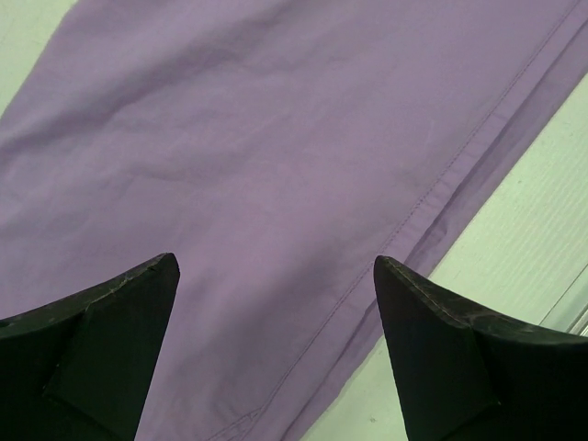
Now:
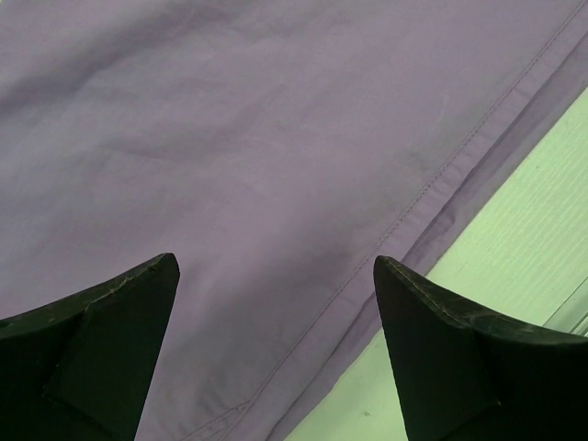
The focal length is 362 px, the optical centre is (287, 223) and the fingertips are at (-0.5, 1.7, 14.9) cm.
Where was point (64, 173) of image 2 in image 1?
[92, 195]
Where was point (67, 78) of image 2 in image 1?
[98, 112]
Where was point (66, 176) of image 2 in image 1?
[93, 199]
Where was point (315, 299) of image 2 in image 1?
[320, 307]
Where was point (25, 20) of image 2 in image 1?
[65, 64]
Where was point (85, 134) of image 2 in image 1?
[112, 161]
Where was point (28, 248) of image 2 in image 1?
[55, 265]
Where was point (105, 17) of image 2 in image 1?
[132, 60]
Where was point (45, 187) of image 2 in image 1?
[74, 209]
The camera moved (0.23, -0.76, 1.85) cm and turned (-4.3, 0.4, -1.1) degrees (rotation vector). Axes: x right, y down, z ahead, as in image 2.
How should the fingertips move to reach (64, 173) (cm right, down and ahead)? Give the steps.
Same point in image 1: (92, 195)
Lens distortion: small
Corrected for the turn = (92, 195) rotated by (4.3, -0.4, 1.1) degrees = (88, 163)
Shift in x = 88 - 64 = 24 px
Pixels from centre = 88 - 287 = -199 px
Depth = (focal length * move right - pixels from centre * move ahead) / shift = (362 * 0.23 - (-199) * 1.85) / 24 = (83.26 - (-368.15)) / 24 = 451.41 / 24 = 18.8 cm
Right of the camera: about -11.7 cm
Down from the camera: about -2.7 cm
Offset = (right, down, depth) - fingertips = (-11.7, -2.7, 18.8) - (-0.5, 1.7, 14.9) = (-11.2, -4.4, 3.9) cm
If I closed now, would that point be between the fingertips? no
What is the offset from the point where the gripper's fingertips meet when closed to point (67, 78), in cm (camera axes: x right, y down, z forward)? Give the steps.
Same point in image 1: (98, 112)
Lens distortion: small
Corrected for the turn = (98, 112) rotated by (4.3, -0.4, 1.1) degrees = (92, 77)
Shift in x = 92 - 67 = 25 px
Pixels from centre = 92 - 287 = -195 px
Depth = (focal length * move right - pixels from centre * move ahead) / shift = (362 * 0.23 - (-195) * 1.85) / 25 = (83.26 - (-360.75)) / 25 = 444.01 / 25 = 17.8 cm
Right of the camera: about -11.0 cm
Down from the camera: about -7.3 cm
Offset = (right, down, depth) - fingertips = (-11.0, -7.3, 17.8) - (-0.5, 1.7, 14.9) = (-10.5, -9.0, 2.9) cm
If I closed now, would that point be between the fingertips? no
